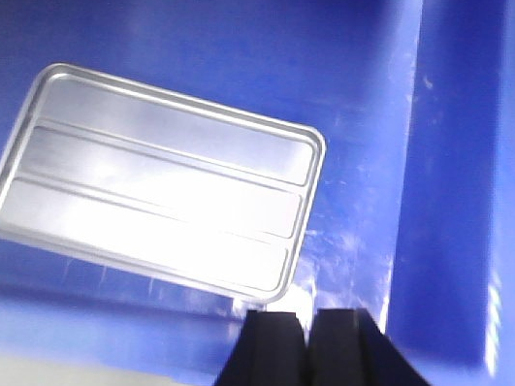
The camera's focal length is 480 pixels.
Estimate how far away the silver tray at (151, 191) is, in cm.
36.3
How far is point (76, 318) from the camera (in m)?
0.176
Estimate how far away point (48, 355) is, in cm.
17.2
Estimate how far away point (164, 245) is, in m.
0.355
